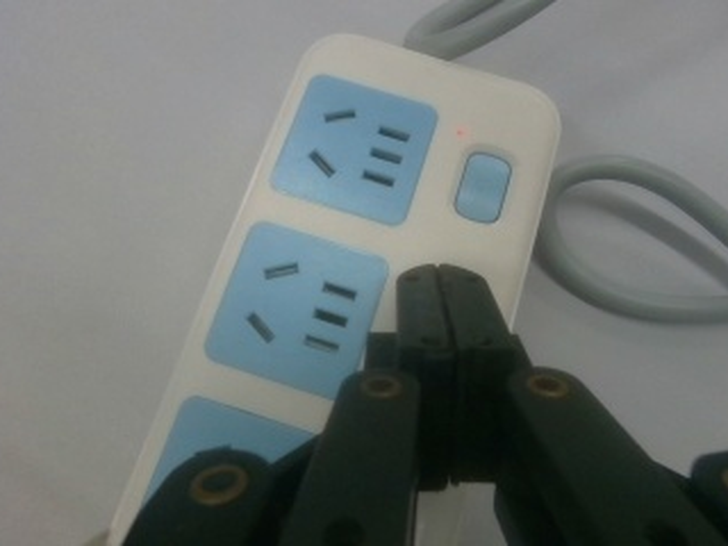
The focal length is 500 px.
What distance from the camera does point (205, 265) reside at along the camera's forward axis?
0.484 feet

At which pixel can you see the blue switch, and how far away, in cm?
(483, 185), 12.1 cm

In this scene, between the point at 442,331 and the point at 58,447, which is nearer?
the point at 442,331

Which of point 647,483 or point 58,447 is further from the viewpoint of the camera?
point 58,447

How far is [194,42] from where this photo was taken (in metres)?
0.164

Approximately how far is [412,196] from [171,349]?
3.16 inches

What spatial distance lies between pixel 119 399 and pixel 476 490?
99mm

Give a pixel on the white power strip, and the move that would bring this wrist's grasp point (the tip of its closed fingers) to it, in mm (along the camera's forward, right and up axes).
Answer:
(367, 228), offset (6, -15, 17)

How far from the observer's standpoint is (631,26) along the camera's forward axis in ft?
0.533

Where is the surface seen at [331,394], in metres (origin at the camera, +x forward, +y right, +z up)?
(0.109, -0.007, -0.027)

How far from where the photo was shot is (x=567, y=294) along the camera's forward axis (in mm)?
142

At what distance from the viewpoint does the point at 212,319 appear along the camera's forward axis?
11.4 centimetres

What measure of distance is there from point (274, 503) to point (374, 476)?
0.013 m

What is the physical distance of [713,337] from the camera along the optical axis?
0.453 ft

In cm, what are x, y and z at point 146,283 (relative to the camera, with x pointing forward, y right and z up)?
(14.7, -6.3, -0.3)

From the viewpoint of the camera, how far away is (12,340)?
0.144 meters

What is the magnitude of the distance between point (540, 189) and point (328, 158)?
0.053m

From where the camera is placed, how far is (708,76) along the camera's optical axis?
0.158 meters

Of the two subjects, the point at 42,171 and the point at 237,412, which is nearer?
the point at 237,412
